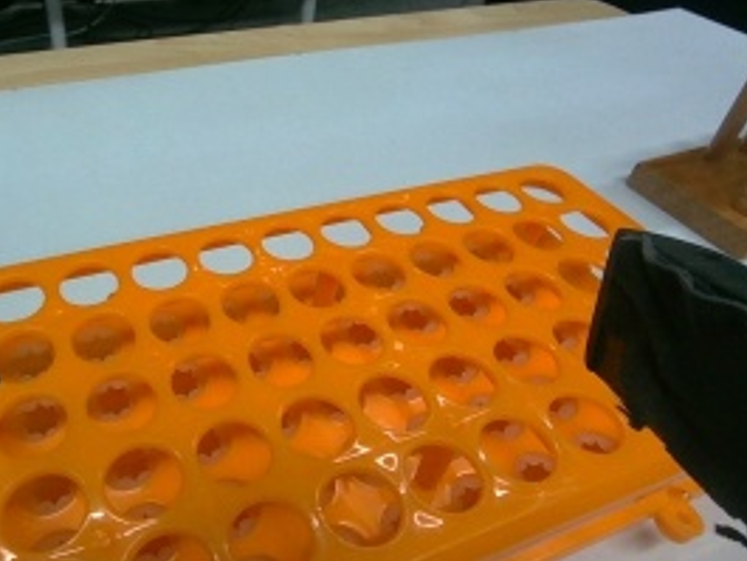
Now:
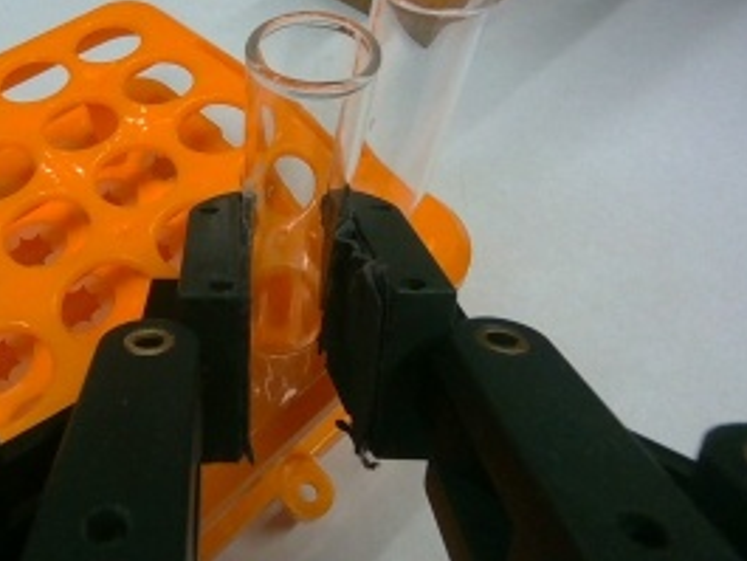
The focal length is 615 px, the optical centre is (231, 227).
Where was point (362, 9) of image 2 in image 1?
[675, 217]
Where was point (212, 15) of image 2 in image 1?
hidden
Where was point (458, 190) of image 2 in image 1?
out of view
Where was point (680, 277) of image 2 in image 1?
out of view
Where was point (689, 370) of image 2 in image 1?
out of view
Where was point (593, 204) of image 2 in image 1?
out of view
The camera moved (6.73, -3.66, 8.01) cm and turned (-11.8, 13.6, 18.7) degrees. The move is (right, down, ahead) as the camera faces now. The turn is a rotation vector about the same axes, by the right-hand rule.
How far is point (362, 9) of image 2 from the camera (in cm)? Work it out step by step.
Match in image 1: (675, 217)
Lens distortion: small
Without the rotation = (675, 217) rotated by (11.8, -13.6, -18.7) degrees = (455, -11)
Parallax in x = 455 - 362 = 93 px
Pixels from centre = 455 - 231 = 224 px
Depth = (focal length · move right - pixels from centre · move ahead) / parallax = (615 · 6.73 - 224 · 8.01) / 93 = (4138.95 - 1794.24) / 93 = 2344.71 / 93 = 25.2 cm
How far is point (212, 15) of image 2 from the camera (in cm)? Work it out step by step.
Match in image 1: hidden, so can't triangulate
Depth ≈ 25.2 cm
